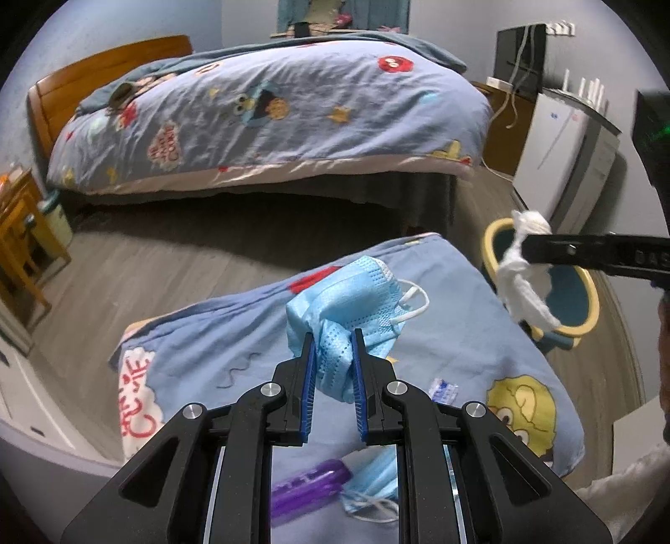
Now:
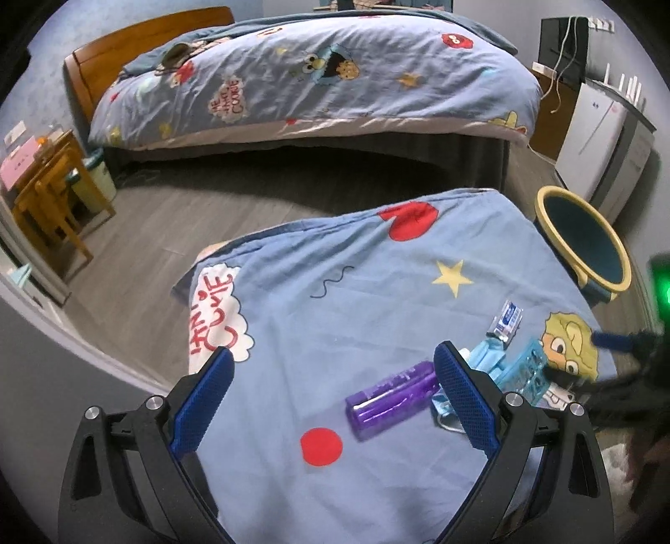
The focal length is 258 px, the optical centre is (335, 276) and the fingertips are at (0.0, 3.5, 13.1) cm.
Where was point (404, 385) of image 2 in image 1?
[304, 485]
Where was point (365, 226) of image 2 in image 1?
[274, 304]
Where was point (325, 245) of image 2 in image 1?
[231, 329]
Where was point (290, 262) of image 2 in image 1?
[197, 350]
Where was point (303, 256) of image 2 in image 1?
[209, 343]
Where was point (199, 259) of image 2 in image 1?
[124, 338]
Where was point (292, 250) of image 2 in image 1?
[199, 335]
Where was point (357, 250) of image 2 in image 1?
[263, 334]
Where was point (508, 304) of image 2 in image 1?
[437, 383]
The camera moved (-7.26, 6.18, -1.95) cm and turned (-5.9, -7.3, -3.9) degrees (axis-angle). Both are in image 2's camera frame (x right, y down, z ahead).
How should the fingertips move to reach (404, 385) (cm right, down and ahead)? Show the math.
In image 1: (304, 485)
Lens distortion: too large to triangulate
Estimated depth ≈ 19.6 cm
Right of the camera ≈ 5.8 cm
Down from the camera ≈ 9.1 cm
From the fingertips = (right, down, depth) - fingertips = (5.8, 9.1, 19.6) - (0.0, 3.5, 13.1) = (5.8, 5.6, 6.5) cm
Would closing now pinch that exact spot? no
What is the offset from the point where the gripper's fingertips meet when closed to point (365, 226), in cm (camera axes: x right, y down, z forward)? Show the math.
In image 1: (274, 304)
Lens distortion: small
Without the rotation = (274, 304) rotated by (5.9, 7.3, 3.9) degrees = (307, 274)
Disparity in x = 307 - 365 = -58 px
Pixels from centre = 307 - 335 = -28 px
Depth = (focal length * move right - pixels from centre * move ahead) / disparity = (258 * (-7.26) - (-28) * (-1.95)) / (-58) = (-1873.08 - 54.6) / (-58) = -1927.68 / (-58) = 33.2 cm
Right of the camera ≈ 4.0 cm
Down from the camera ≈ -6.5 cm
From the fingertips = (right, down, depth) - fingertips = (4.0, -6.5, 33.2) - (0.0, 3.5, 13.1) = (4.0, -10.0, 20.1) cm
Would closing now pinch that exact spot? no
